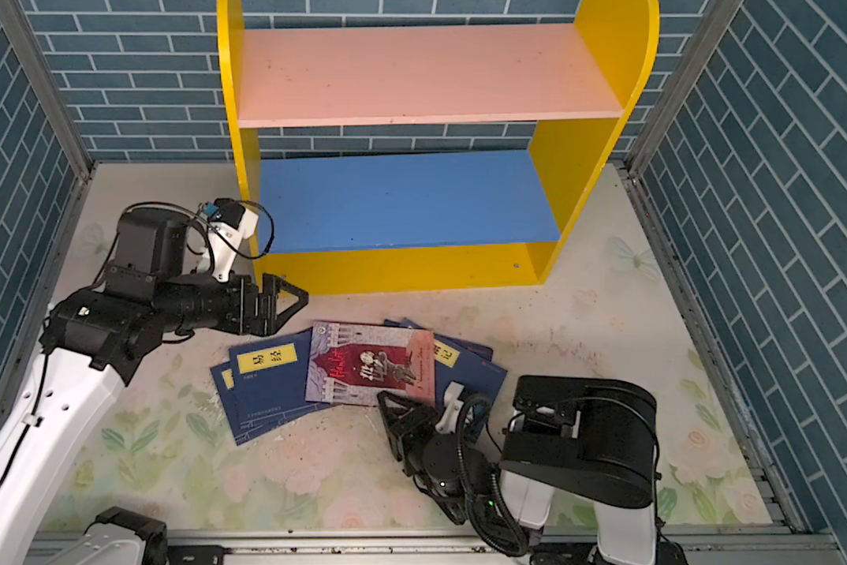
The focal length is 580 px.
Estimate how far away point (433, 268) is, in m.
1.065
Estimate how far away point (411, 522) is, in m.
0.800
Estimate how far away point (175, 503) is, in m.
0.818
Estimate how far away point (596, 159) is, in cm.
80.7
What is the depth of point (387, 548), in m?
0.787
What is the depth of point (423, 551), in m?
0.787
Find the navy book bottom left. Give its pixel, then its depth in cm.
(222, 375), 92.7 cm
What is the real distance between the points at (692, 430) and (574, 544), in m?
0.274
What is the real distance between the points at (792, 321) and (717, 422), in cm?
18.6
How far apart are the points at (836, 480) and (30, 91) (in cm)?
141.9
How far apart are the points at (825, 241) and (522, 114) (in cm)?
46.8
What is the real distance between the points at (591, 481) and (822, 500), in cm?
58.2
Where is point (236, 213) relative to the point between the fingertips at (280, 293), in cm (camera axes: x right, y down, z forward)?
-4.4, -10.0, -6.0
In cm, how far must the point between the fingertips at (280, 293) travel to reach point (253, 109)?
23.4
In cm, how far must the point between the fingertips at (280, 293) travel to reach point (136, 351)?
24.1
